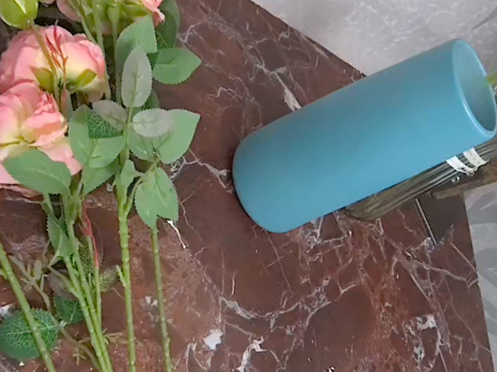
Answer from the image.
Check whether the blue vase at x=415, y=113 measures more than 170 millimeters from side to side. Return a boolean.
False

Find the depth of the blue vase at x=415, y=113.
Roughly 346 millimeters.

